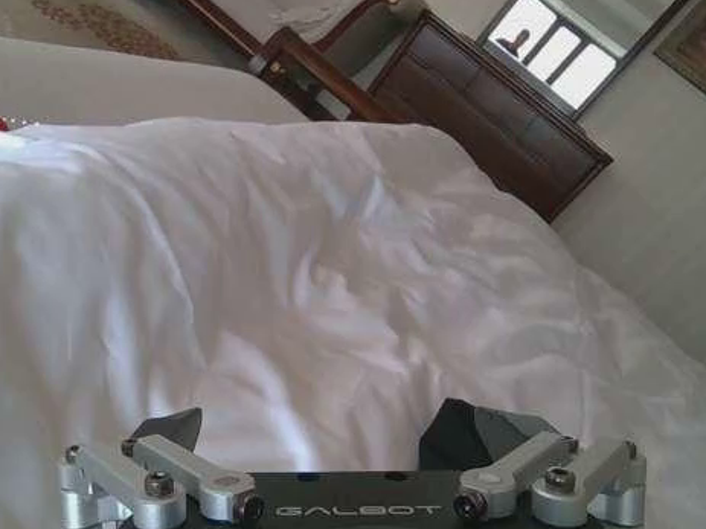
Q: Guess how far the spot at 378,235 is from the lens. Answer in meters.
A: 0.688m
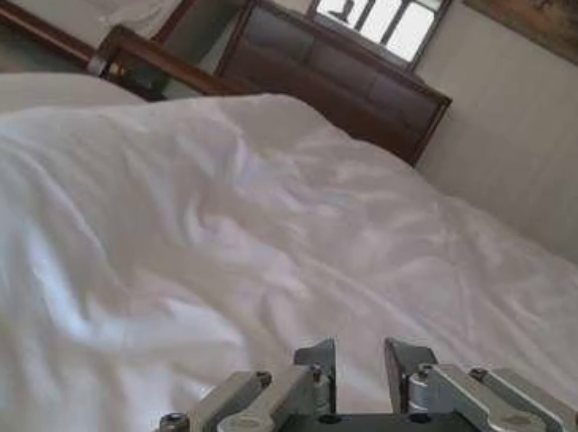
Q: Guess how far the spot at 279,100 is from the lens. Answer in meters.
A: 1.499m
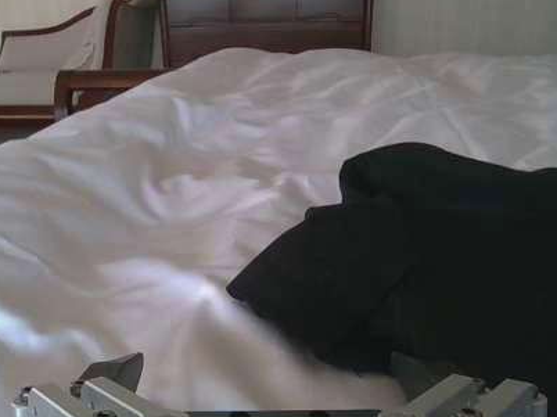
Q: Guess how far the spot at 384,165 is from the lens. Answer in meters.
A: 0.397m
